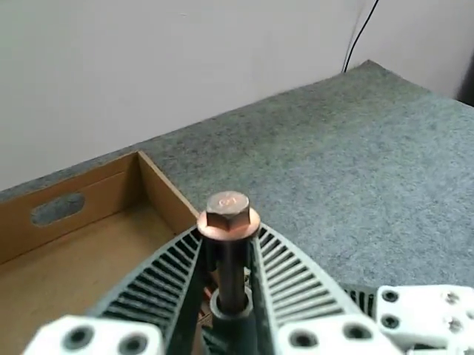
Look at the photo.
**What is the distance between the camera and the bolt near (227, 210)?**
11.5 centimetres

